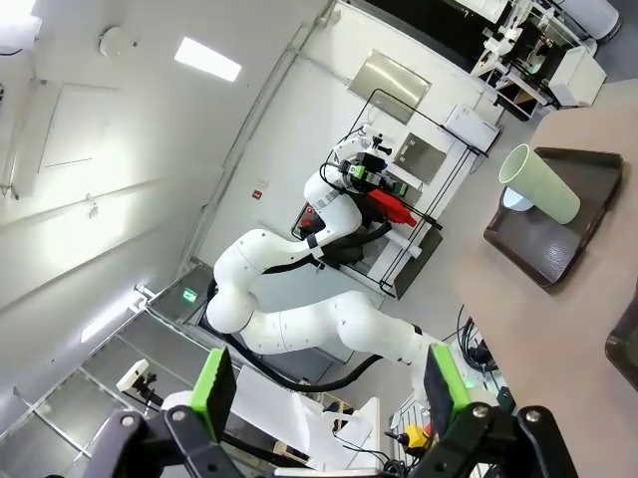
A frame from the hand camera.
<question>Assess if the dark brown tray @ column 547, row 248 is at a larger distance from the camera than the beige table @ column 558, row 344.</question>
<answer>Yes</answer>
